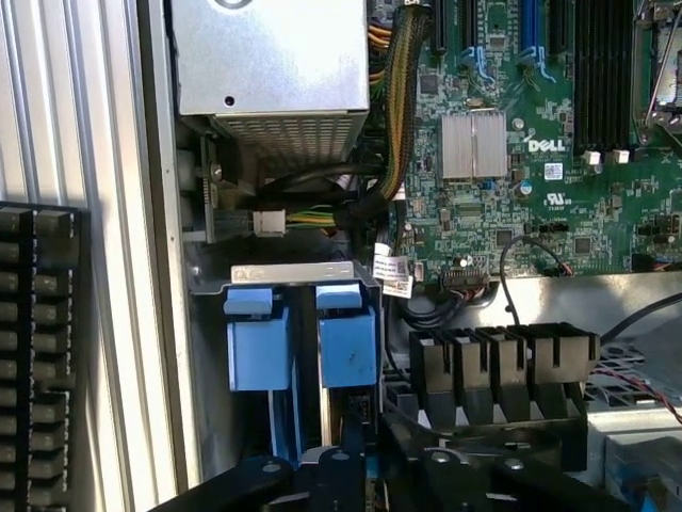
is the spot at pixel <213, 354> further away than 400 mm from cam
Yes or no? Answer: No.
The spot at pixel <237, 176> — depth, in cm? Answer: 18
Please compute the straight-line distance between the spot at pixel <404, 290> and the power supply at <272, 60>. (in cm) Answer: 14
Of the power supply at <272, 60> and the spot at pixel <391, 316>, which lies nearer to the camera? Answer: power supply at <272, 60>
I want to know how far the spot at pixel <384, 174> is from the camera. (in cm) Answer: 21
